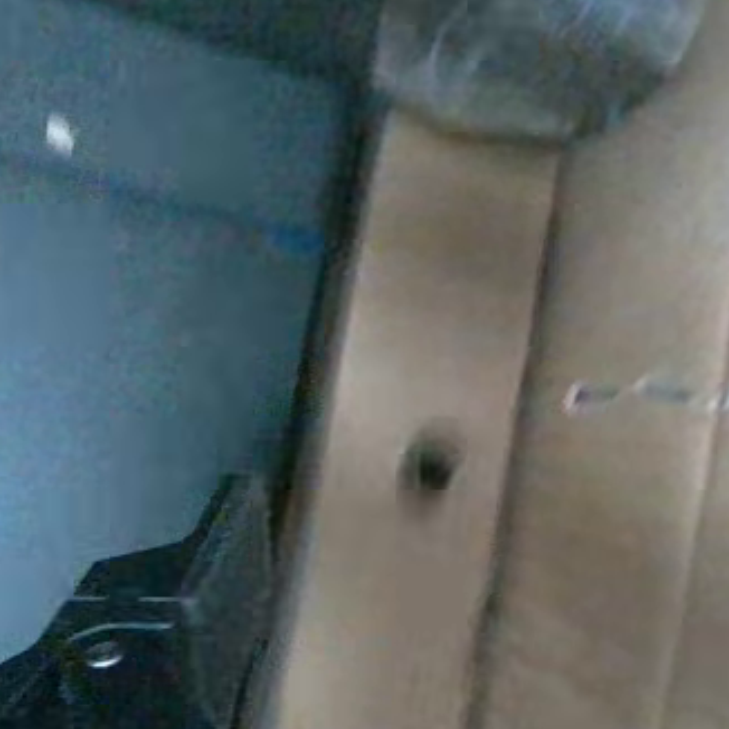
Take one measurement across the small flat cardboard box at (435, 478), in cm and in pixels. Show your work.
Physical size ≈ 5.4 cm
Opposite edges: (311, 458), (503, 490)
Size in the image = √((503 − 311)² + (490 − 458)²) = 195 px
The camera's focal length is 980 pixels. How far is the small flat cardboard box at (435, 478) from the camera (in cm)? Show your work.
Depth = focal length × physical size ÷ size in the image = 980 × 5.4 ÷ 195 = 27.1 cm
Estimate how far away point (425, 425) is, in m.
0.266
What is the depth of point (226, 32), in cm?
23.9
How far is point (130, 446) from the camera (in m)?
0.270
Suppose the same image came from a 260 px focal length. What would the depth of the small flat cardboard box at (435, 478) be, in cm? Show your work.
Depth = focal length × physical size ÷ size in the image = 260 × 5.4 ÷ 195 = 7.2 cm
